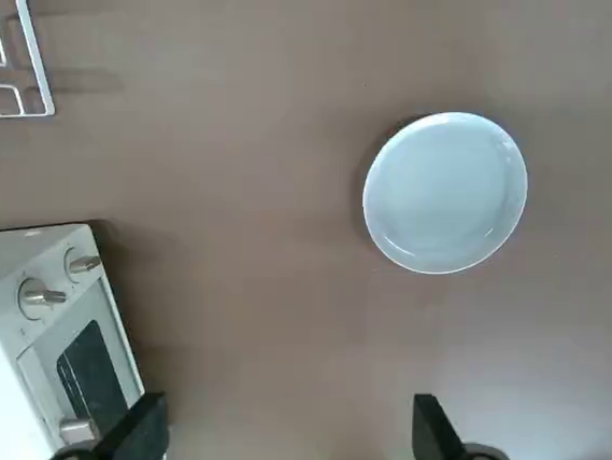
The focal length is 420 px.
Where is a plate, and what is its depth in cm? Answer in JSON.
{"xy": [445, 191], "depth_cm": 48.2}
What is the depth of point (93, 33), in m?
0.419
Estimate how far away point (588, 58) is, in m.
0.435
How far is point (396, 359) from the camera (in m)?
0.577
